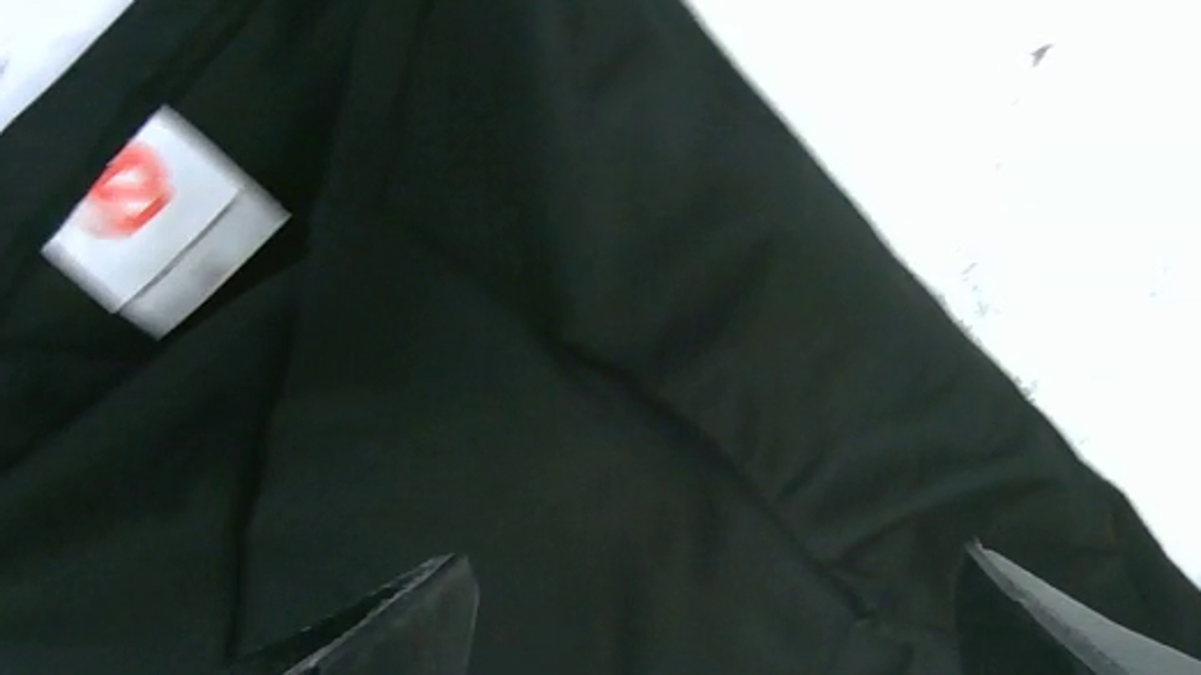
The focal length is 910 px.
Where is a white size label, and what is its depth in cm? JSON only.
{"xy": [169, 220], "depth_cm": 15.9}
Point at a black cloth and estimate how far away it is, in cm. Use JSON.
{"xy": [570, 332], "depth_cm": 19.7}
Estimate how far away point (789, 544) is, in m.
0.248
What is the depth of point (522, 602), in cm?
20.8
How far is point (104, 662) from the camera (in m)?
0.160
